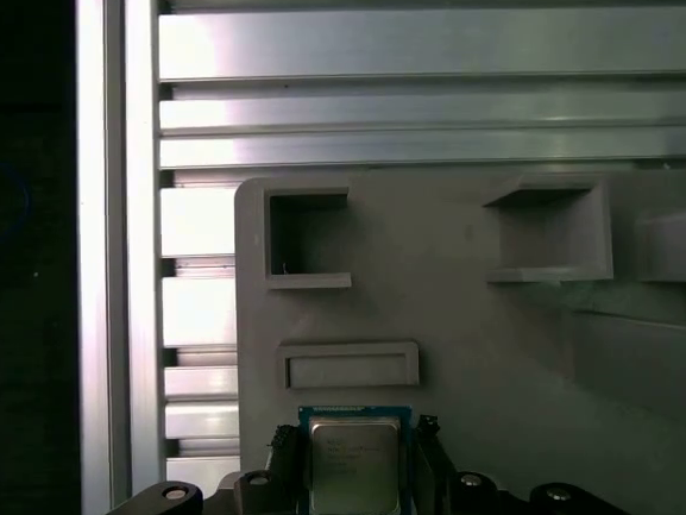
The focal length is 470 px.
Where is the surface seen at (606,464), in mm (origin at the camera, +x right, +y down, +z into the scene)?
(115, 90, 207)

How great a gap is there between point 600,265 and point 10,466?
4.219ft

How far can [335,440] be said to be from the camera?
0.151 m

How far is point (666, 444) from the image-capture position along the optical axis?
0.687 feet

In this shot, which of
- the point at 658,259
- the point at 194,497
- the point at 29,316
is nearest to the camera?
the point at 194,497

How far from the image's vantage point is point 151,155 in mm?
210

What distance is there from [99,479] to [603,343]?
0.219 m

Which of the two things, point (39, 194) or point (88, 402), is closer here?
point (88, 402)

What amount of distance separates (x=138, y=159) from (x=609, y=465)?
9.80 inches

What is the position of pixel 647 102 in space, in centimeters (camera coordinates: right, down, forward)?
(14.2, -7.2, 22.2)

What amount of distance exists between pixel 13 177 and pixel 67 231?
0.588ft

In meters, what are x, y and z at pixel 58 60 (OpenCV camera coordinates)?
(-0.660, -0.459, 1.063)

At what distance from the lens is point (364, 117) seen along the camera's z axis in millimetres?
216

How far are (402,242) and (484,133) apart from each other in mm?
64

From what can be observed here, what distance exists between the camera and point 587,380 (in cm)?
19.5

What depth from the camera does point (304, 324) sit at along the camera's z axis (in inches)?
8.00

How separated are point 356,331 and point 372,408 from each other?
49 millimetres

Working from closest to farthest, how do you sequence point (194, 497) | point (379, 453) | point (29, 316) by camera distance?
point (194, 497) < point (379, 453) < point (29, 316)

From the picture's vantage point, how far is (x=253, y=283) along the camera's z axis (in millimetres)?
203

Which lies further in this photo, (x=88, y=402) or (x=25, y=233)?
(x=25, y=233)

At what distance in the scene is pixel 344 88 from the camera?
21.8 centimetres

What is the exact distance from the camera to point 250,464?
20.0 cm

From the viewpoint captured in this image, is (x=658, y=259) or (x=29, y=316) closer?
(x=658, y=259)
